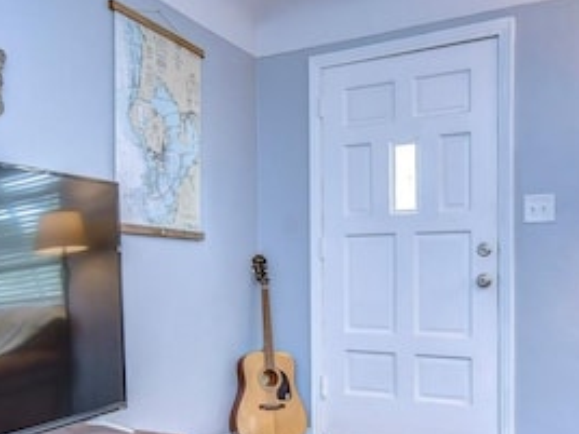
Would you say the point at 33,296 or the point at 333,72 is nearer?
the point at 33,296

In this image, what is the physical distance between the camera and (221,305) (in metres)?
3.11

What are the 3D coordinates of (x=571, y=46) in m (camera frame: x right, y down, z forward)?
(1.24, -0.75, 2.85)

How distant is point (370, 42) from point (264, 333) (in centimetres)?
161

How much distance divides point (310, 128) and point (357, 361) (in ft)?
4.13

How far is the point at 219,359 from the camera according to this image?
306cm

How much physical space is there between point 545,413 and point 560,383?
0.16 m

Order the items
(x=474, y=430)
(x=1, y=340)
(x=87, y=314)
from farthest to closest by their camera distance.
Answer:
(x=474, y=430), (x=87, y=314), (x=1, y=340)

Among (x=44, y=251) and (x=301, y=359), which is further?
(x=301, y=359)

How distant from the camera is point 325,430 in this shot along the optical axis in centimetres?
324

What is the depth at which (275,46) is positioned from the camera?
349 centimetres

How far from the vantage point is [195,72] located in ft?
9.79

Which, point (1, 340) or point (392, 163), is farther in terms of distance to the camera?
point (392, 163)

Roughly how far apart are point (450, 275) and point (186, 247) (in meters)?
1.27

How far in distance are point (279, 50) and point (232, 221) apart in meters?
1.00

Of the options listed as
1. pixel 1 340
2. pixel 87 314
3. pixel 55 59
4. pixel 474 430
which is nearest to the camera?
pixel 1 340

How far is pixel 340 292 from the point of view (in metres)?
3.27

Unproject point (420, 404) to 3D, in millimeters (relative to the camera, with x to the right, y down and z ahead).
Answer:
(637, 932, 3047)

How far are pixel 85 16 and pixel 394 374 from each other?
2161 millimetres

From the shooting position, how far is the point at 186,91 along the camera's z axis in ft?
9.52

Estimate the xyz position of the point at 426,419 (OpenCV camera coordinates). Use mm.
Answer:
(665, 1001, 3027)

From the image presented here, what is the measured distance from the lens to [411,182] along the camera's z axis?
313 centimetres

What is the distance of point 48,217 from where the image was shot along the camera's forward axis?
5.59 ft
